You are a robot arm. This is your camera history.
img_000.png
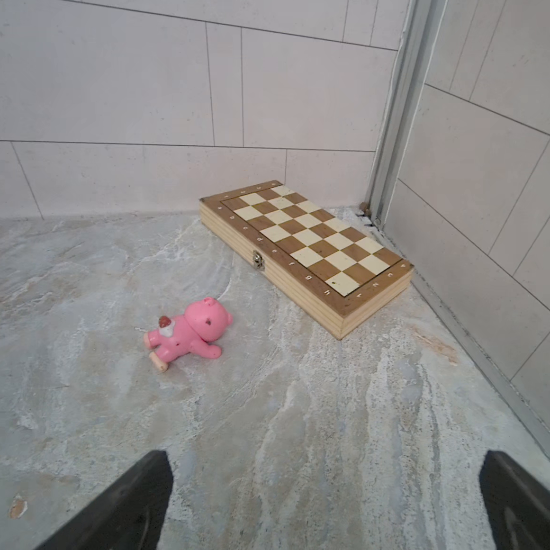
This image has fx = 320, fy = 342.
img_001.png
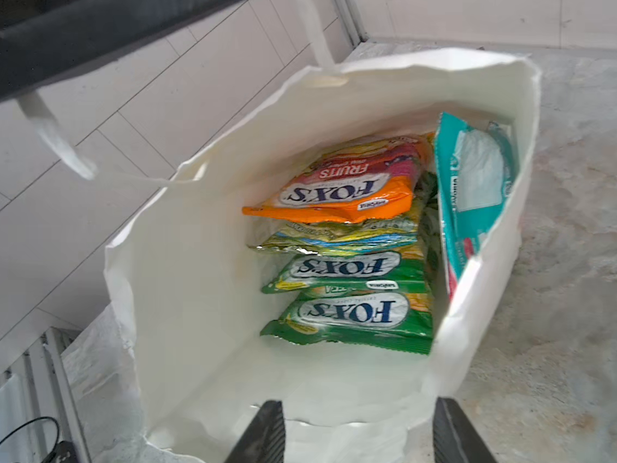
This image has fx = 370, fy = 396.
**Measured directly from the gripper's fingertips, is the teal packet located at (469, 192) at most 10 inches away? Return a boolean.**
True

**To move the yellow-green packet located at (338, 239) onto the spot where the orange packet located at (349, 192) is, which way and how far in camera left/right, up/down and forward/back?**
Right: 0.3 inches, up: 1.3 inches and back: 0.0 inches.

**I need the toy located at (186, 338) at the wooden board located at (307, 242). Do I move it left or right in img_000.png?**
Right.

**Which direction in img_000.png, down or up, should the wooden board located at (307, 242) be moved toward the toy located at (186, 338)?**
Down.

